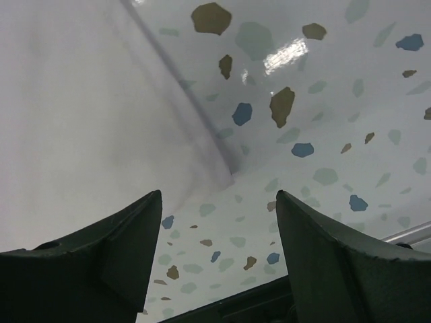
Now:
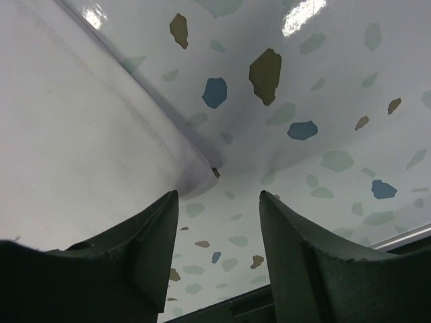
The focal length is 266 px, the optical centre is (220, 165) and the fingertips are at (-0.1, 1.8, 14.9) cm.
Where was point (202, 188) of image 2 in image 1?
[218, 189]
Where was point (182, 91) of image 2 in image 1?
[218, 110]
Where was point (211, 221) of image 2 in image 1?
[218, 221]
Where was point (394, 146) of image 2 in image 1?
[367, 168]
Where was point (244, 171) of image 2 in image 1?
[253, 179]
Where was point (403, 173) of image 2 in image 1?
[373, 191]
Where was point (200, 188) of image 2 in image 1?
[217, 189]
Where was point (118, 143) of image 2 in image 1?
[158, 144]
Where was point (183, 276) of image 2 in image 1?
[182, 275]
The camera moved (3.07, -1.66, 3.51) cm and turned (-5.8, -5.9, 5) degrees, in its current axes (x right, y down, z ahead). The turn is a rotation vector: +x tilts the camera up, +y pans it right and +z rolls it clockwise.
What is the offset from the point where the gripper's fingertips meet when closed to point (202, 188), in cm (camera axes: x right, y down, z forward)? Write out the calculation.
Match in image 1: (218, 189)
Lens distortion: small
Without the rotation = (218, 189) rotated by (5.8, 5.9, -5) degrees = (246, 161)
Shift in x = 246 - 202 = 44 px
Pixels from centre = 246 - 220 = 26 px
Depth = (focal length * move right - pixels from centre * move ahead) / shift = (266 * 3.07 - 26 * 3.51) / 44 = (816.62 - 91.26) / 44 = 725.36 / 44 = 16.5 cm
Right of the camera = (x - centre x) * depth / focal length = (202 - 220) * 16.5 / 266 = -1.1 cm
Down from the camera = (y - centre y) * depth / focal length = (188 - 165) * 16.5 / 266 = 1.4 cm
From the fingertips = (right, down, depth) - fingertips = (-1.1, 1.4, 16.5) - (-0.1, 1.8, 14.9) = (-1.0, -0.4, 1.6) cm
Is that point where the fingertips would close? maybe
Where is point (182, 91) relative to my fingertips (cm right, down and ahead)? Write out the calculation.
Match in image 1: (218, 110)
Lens distortion: small
Without the rotation = (218, 110) rotated by (5.8, 5.9, -5) degrees = (240, 80)
Shift in x = 240 - 182 = 58 px
Pixels from centre = 240 - 220 = 20 px
Depth = (focal length * move right - pixels from centre * move ahead) / shift = (266 * 3.07 - 20 * 3.51) / 58 = (816.62 - 70.2) / 58 = 746.42 / 58 = 12.9 cm
Right of the camera = (x - centre x) * depth / focal length = (182 - 220) * 12.9 / 266 = -1.8 cm
Down from the camera = (y - centre y) * depth / focal length = (91 - 165) * 12.9 / 266 = -3.6 cm
From the fingertips = (right, down, depth) - fingertips = (-1.8, -3.6, 12.9) - (-0.1, 1.8, 14.9) = (-1.7, -5.4, -2.0) cm
Is that point where the fingertips would close? no
